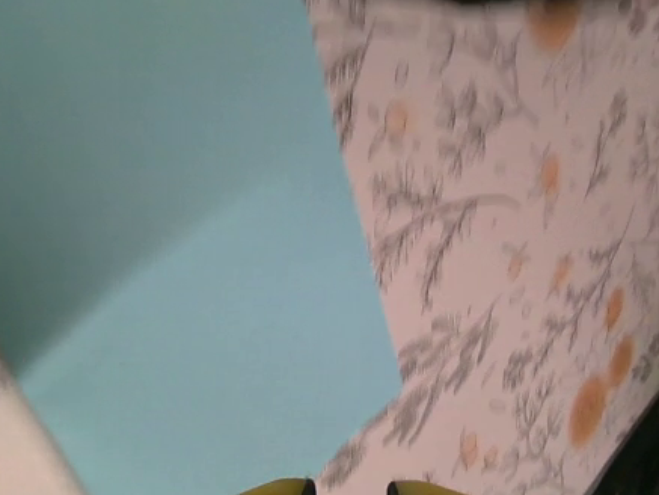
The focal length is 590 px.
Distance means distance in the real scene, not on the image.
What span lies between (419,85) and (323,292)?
7.0cm

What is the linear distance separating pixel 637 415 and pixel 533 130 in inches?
8.85

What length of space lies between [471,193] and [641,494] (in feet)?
0.881

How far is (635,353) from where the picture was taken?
0.334 metres

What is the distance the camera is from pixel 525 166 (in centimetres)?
22.8

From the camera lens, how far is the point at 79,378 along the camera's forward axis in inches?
4.91

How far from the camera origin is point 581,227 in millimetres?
265

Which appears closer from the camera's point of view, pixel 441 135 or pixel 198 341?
pixel 198 341

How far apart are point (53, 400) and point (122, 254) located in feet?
0.111

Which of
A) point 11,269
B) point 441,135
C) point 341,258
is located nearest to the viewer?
point 11,269

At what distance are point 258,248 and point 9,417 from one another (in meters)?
0.067

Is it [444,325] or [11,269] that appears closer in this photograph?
[11,269]

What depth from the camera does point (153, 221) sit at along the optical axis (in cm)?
13.2

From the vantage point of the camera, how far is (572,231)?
0.855 ft

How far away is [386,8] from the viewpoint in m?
0.170

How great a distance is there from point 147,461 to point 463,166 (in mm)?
136

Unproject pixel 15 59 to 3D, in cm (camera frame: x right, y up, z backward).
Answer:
(-5.8, 3.4, -11.1)

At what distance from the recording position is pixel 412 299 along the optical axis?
19.4cm

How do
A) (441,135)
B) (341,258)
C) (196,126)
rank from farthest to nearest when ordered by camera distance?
(441,135), (341,258), (196,126)

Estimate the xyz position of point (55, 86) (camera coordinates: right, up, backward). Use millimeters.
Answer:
(-53, 31, -116)

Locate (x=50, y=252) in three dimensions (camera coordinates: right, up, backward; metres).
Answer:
(-0.056, -0.001, -0.118)

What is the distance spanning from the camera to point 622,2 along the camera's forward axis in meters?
0.261

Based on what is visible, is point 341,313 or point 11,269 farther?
point 341,313
